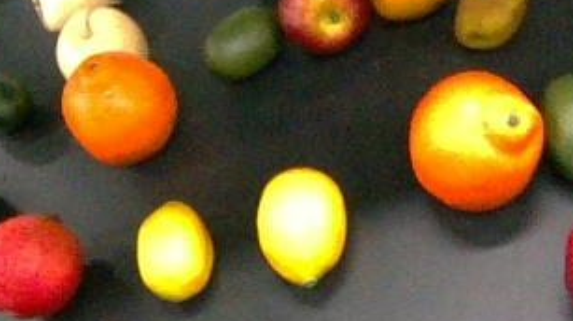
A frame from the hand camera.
Hey, can you tell me if the smaller yellow oval fruit at <174, 251> is narrower than 4.2 inches? True or false? true
To end up at the smaller yellow oval fruit at <174, 251>, should the lemon at <303, 224> be nudged left or right? left
Would you say the lemon at <303, 224> is narrower than 4 inches? True or false? true
